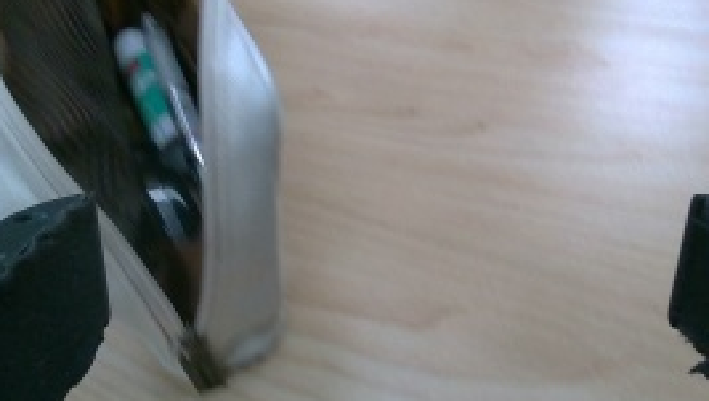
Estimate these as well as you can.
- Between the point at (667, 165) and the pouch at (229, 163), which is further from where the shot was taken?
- The point at (667, 165) is further.
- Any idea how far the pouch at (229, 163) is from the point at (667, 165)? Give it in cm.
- Somewhere around 18.7 cm.
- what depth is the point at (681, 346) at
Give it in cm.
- Its depth is about 18.9 cm.
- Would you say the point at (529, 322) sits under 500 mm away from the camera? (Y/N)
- Y
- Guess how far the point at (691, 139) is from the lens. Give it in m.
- Estimated at 0.247 m.
